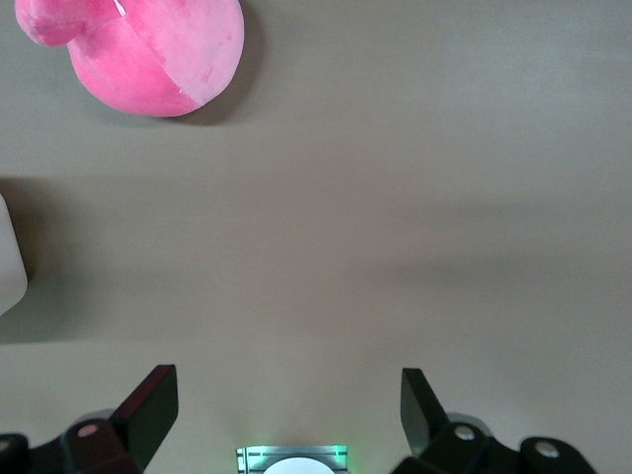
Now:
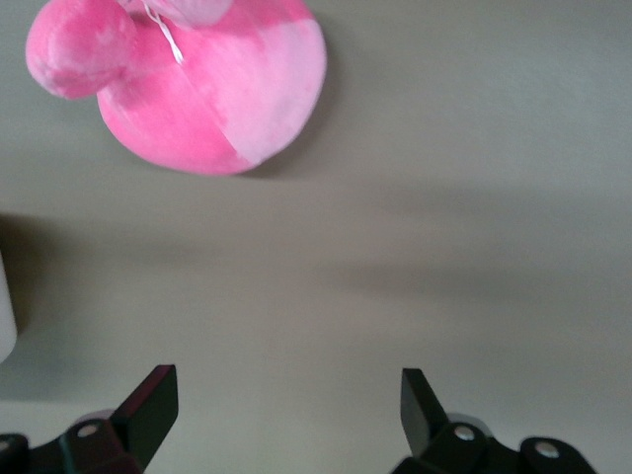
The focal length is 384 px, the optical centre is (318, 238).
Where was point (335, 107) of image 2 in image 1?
[262, 59]
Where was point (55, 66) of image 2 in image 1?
[36, 16]
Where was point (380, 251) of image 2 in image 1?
[316, 176]
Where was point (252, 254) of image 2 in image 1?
[212, 190]
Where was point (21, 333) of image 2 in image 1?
[30, 280]
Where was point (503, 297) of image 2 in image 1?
[423, 206]
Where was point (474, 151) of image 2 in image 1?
[379, 84]
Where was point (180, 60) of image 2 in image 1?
[123, 14]
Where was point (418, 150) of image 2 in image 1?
[334, 88]
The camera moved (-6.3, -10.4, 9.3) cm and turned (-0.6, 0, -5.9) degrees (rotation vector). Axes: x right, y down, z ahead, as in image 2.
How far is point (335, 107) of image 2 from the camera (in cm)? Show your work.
Same point in image 1: (262, 59)
Lens distortion: small
Without the rotation = (262, 59) rotated by (0.6, 0, 5.9) degrees = (281, 49)
Parallax in y = 49 - 107 = -58 px
Pixels from centre = 49 - 238 = -189 px
Depth = (focal length × move down - pixels from centre × move ahead) / parallax = (384 × (-10.4) - (-189) × 9.3) / (-58) = (-3993.6 - (-1757.7)) / (-58) = -2235.9 / (-58) = 38.6 cm
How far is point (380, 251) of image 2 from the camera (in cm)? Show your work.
Same point in image 1: (316, 176)
Lens distortion: small
Without the rotation = (316, 176) rotated by (0.6, 0, 5.9) degrees = (323, 172)
Parallax in y = 172 - 251 = -79 px
Pixels from centre = 172 - 238 = -66 px
Depth = (focal length × move down - pixels from centre × move ahead) / parallax = (384 × (-10.4) - (-66) × 9.3) / (-79) = (-3993.6 - (-613.8)) / (-79) = -3379.8 / (-79) = 42.8 cm
